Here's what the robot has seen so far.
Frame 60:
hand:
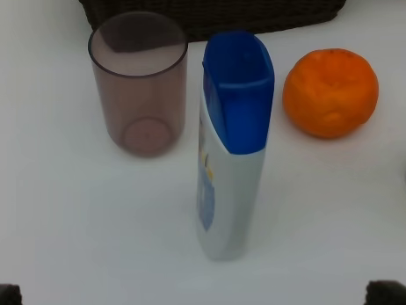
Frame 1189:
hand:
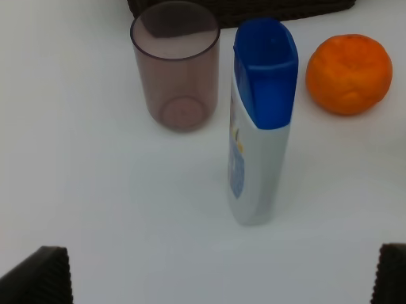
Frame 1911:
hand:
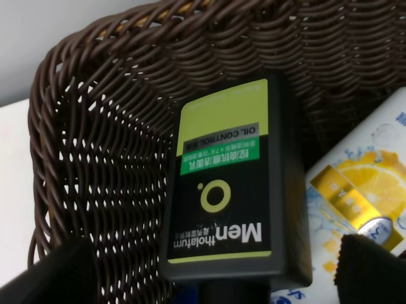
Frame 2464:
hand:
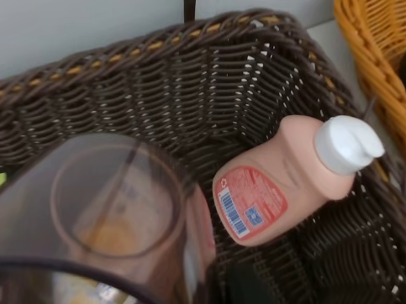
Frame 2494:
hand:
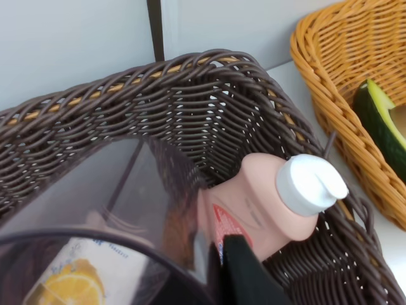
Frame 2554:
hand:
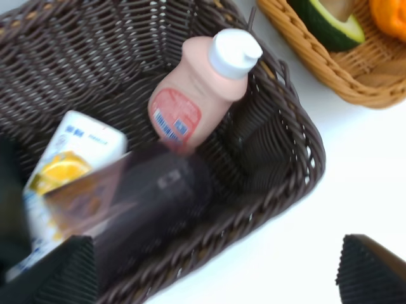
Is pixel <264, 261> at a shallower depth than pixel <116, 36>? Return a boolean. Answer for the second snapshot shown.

True

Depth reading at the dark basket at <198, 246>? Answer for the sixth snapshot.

21.3 centimetres

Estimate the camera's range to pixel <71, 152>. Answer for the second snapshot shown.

42.7 centimetres

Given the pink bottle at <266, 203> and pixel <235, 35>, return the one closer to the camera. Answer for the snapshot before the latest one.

The pink bottle at <266, 203>

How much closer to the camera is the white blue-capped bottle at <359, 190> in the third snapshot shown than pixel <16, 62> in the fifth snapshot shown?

10.6 centimetres

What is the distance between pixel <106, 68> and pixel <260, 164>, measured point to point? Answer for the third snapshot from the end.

11.3 centimetres

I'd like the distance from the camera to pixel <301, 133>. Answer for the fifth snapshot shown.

25.4 centimetres

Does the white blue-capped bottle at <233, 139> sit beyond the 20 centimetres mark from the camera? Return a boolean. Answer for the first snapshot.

True

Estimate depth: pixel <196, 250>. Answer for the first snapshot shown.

38.8 centimetres

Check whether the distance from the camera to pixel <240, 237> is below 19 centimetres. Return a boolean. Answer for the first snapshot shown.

False

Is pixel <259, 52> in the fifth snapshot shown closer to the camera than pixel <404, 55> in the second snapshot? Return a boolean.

True

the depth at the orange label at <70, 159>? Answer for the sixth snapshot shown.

27.2 centimetres

